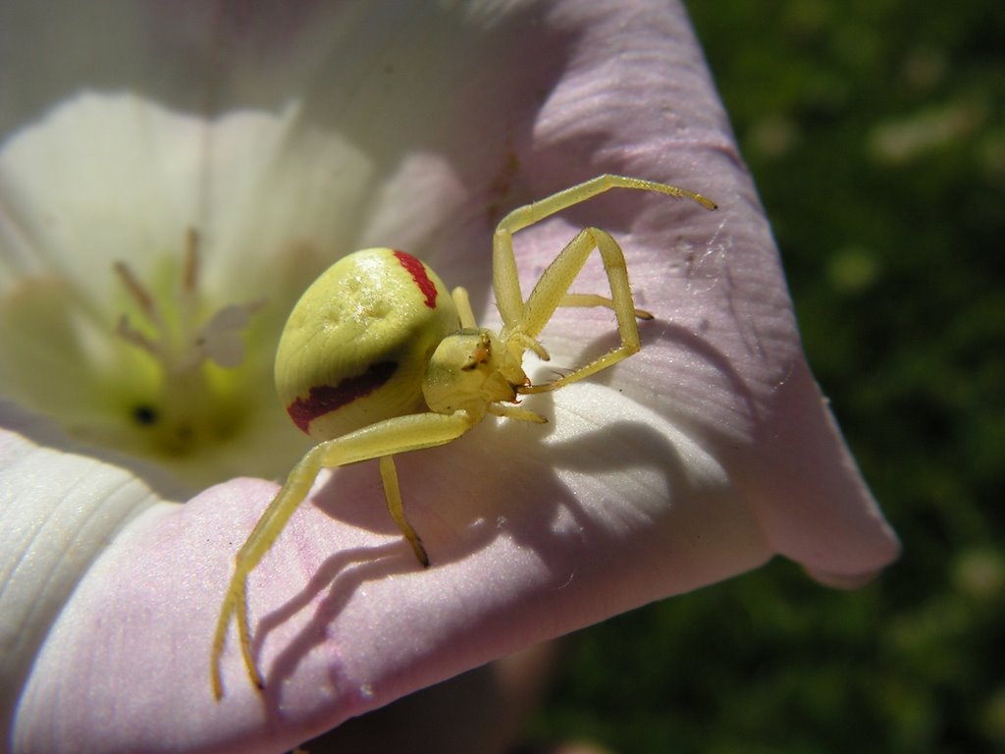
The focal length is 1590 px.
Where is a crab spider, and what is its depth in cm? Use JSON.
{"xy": [419, 364], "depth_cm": 5.5}
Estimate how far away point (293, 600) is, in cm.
5.0
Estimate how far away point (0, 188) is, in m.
0.067
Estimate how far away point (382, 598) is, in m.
0.049
